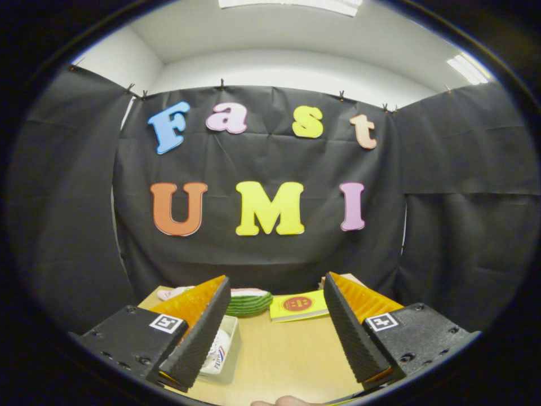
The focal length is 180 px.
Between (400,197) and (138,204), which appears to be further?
(400,197)

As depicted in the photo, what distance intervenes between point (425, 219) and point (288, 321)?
0.994 m

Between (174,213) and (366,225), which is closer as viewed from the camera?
(174,213)

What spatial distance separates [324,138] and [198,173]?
2.336 ft

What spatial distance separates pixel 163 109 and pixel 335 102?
109.4 cm

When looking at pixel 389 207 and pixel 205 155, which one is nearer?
pixel 205 155

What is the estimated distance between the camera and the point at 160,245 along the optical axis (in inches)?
31.86

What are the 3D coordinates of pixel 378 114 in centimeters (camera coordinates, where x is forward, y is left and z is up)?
(97.1, -76.2, 72.9)

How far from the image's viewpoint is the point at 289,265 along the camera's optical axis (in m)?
0.893

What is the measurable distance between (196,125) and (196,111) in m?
0.112

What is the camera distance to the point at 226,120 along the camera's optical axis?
87.2cm

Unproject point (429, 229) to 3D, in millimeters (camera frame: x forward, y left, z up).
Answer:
(746, -941, -179)

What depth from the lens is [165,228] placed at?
819 millimetres

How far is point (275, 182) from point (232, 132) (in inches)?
14.98

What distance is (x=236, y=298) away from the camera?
0.609m

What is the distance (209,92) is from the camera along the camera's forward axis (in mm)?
860

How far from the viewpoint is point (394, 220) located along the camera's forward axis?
0.959m

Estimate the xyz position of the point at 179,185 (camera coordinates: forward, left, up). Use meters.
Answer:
(0.835, 0.462, 0.104)

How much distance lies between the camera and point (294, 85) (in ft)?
3.025

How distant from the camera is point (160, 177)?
32.27 inches

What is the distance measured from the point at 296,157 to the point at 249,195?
33.1 cm
